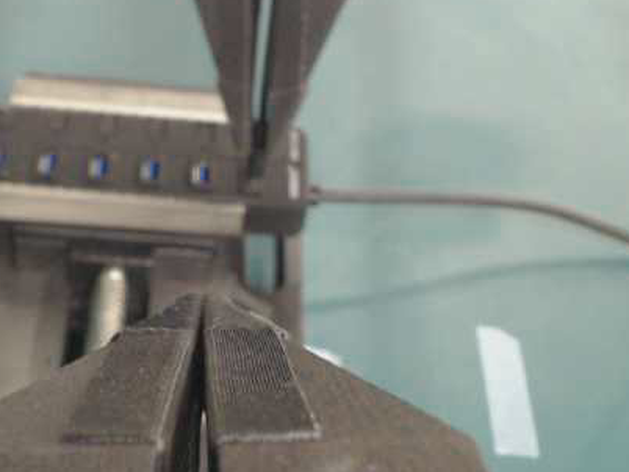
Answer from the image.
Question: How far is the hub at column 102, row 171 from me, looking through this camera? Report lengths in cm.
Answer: about 38.3 centimeters

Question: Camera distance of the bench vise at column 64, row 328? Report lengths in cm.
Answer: about 37.3 centimeters

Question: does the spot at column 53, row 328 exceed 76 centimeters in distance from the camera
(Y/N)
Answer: N

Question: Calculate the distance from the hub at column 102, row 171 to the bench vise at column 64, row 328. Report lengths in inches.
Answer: about 2.5 inches

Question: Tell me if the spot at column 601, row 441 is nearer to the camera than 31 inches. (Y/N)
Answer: Y

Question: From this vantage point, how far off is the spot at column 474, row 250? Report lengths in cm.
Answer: about 45.8 centimeters

